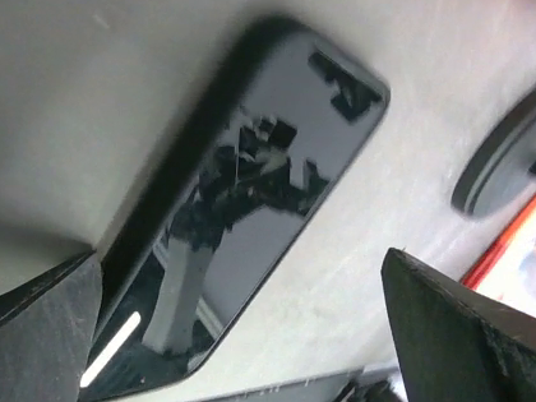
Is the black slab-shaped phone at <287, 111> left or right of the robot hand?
Right
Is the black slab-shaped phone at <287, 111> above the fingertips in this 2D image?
Yes
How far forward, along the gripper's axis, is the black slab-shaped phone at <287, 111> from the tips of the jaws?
1.3 in
